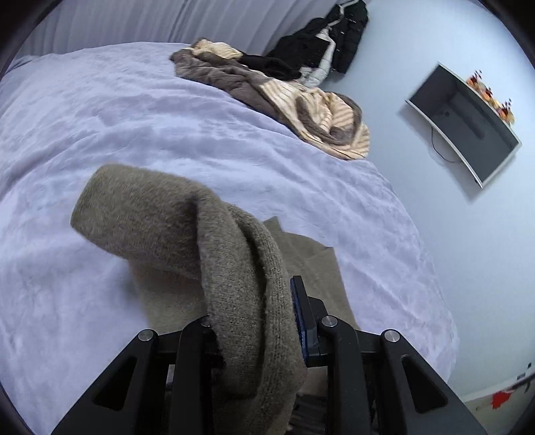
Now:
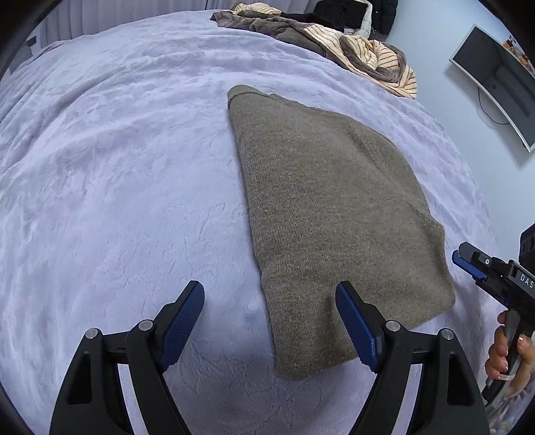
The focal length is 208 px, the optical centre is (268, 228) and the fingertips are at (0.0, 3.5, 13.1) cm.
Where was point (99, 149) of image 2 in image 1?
[59, 270]
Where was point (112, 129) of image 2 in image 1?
[66, 247]
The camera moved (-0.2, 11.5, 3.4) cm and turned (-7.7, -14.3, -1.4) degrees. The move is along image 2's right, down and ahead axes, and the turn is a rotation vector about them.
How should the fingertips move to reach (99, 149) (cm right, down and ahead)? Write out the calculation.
Match in image 1: (59, 270)
Lens distortion: too large to triangulate
Estimated depth ≈ 17.4 cm
Right of the camera ≈ -20.4 cm
Down from the camera ≈ -9.6 cm
Offset = (right, down, depth) − fingertips = (-20.4, -9.6, 17.4) − (0.0, 3.5, 13.1) = (-20.4, -13.1, 4.3) cm
Between the fingers? no
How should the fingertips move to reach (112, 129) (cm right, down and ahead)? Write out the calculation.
Match in image 1: (66, 247)
Lens distortion: too large to triangulate
Estimated depth ≈ 18.4 cm
Right of the camera ≈ -19.9 cm
Down from the camera ≈ -12.5 cm
Offset = (right, down, depth) − fingertips = (-19.9, -12.5, 18.4) − (0.0, 3.5, 13.1) = (-19.9, -16.0, 5.3) cm
Between the fingers? no
